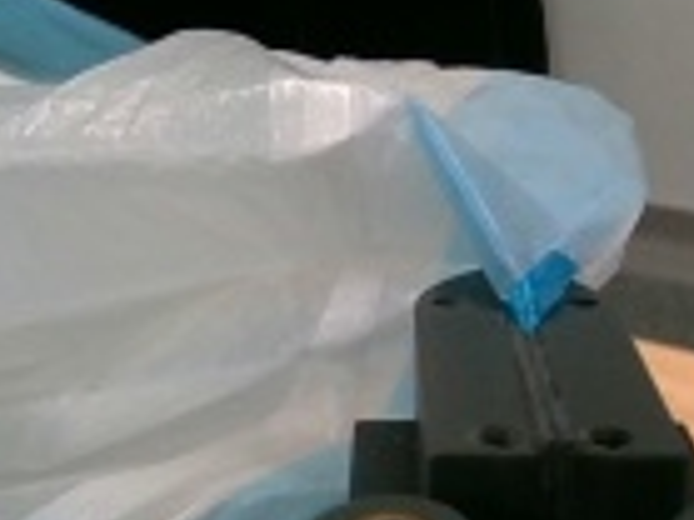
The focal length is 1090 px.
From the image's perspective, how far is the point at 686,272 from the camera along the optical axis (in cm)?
190.1

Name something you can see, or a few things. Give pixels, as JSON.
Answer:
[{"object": "bag", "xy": [52, 322]}]

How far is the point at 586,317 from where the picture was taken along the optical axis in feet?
0.347

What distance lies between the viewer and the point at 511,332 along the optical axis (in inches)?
4.03

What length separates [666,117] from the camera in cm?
191.3

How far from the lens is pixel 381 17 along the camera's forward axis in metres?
1.689

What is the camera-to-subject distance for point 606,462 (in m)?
0.077

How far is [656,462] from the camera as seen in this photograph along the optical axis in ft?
0.252
